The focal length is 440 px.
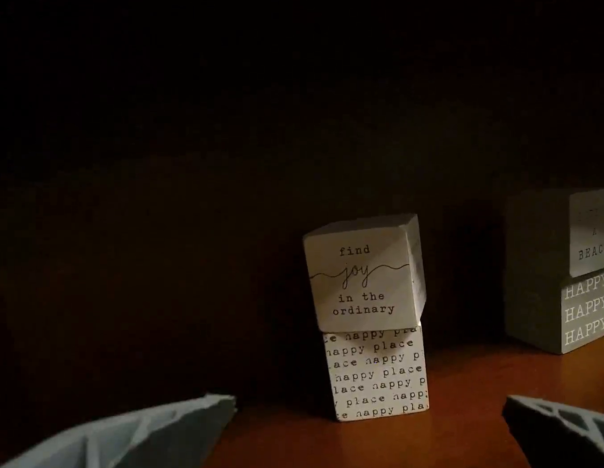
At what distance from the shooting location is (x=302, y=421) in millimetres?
344

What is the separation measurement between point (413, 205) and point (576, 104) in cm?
25.9

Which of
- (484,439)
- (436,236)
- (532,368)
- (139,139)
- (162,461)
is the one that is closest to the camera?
(162,461)

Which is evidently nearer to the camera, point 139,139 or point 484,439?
point 484,439

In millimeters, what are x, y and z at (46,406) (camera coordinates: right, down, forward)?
(-257, 166, 415)

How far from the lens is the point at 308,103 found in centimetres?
44.4

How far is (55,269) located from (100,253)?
0.044 meters

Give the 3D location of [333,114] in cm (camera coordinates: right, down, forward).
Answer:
(3.1, -12.2, 45.0)

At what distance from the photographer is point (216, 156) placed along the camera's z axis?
43.2cm

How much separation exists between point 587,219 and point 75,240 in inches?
18.37

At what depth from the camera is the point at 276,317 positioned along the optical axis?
1.488 ft

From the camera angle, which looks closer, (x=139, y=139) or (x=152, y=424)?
(x=152, y=424)

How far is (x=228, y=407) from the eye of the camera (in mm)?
107

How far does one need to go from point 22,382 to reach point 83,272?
123 mm

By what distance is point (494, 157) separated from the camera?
48.8cm

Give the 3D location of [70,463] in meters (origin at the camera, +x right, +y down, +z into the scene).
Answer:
(-0.043, 0.040, 0.074)

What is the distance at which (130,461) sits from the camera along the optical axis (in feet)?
0.253

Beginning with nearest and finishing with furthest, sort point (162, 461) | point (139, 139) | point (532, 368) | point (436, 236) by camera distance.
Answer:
point (162, 461), point (532, 368), point (139, 139), point (436, 236)

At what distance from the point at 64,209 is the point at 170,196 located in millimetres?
97

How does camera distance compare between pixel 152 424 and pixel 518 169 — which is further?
pixel 518 169

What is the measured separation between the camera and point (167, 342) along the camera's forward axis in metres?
0.434

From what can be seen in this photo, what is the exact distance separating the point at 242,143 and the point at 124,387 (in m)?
0.269

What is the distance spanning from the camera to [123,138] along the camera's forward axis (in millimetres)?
414
